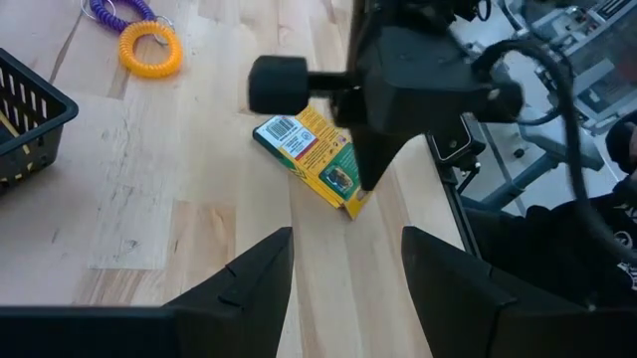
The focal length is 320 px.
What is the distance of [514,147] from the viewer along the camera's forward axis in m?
2.296

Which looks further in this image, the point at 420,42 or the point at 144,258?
the point at 144,258

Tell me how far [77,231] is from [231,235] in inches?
3.57

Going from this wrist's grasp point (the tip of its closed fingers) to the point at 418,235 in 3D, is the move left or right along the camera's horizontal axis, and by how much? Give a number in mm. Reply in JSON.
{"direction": "right", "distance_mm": 19}

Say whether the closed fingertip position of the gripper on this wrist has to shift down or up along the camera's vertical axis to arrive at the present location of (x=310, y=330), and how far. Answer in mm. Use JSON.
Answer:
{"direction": "down", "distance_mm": 82}

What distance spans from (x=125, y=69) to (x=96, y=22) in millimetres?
55

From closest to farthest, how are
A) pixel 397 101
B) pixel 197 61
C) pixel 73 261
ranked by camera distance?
pixel 397 101 < pixel 73 261 < pixel 197 61

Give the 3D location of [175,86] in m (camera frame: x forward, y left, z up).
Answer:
(0.274, 0.124, 0.082)

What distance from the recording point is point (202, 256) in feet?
0.700

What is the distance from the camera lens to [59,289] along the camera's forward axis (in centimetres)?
17.2

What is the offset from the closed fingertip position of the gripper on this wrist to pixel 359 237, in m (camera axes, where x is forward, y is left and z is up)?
(0.168, -0.023, -0.028)

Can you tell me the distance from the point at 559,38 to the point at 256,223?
270.9 cm

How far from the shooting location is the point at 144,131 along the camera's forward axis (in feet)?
0.787

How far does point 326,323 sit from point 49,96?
215 millimetres

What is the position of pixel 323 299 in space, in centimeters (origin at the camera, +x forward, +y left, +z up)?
(23.4, -0.2, -8.6)

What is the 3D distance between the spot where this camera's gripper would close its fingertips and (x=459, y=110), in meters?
0.098

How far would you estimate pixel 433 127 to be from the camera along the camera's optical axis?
0.556 ft

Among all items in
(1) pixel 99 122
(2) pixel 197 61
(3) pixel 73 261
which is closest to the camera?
(3) pixel 73 261

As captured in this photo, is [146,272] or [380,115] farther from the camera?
[146,272]

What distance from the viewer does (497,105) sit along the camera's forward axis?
21.2 cm

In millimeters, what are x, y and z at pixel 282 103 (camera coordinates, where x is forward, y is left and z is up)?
(203, 25, 49)

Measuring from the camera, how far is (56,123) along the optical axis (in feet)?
0.532

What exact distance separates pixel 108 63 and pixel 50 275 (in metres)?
0.171

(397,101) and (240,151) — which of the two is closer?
(397,101)

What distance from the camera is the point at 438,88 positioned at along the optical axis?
0.153 meters

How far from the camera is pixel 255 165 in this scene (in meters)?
0.269

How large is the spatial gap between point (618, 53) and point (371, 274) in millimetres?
2372
